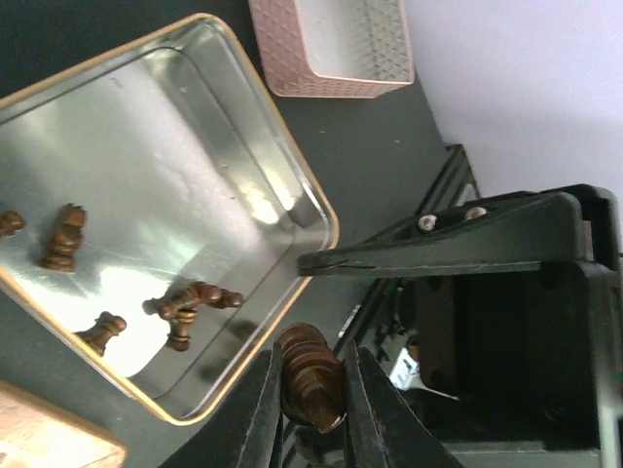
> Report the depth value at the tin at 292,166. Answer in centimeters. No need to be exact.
29 centimetres.
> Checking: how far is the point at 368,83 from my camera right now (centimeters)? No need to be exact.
36 centimetres.
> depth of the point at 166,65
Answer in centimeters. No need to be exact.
26 centimetres.
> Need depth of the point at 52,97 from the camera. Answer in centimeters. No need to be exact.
21 centimetres.
